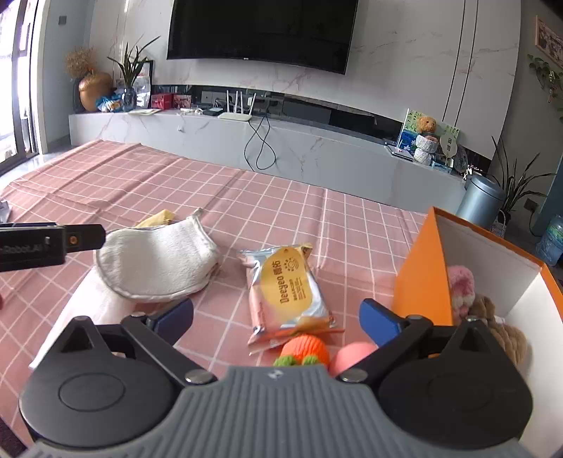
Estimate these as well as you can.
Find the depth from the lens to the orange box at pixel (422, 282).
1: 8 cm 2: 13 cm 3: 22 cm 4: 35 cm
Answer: 3
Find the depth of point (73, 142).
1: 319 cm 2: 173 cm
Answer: 2
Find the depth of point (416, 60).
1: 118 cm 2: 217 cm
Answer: 1
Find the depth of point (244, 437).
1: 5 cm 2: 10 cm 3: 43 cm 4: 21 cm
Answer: 1
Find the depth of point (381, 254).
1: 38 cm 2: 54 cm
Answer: 1
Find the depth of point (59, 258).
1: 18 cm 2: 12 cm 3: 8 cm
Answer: 2
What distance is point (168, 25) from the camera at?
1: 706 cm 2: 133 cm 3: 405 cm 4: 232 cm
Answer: 2
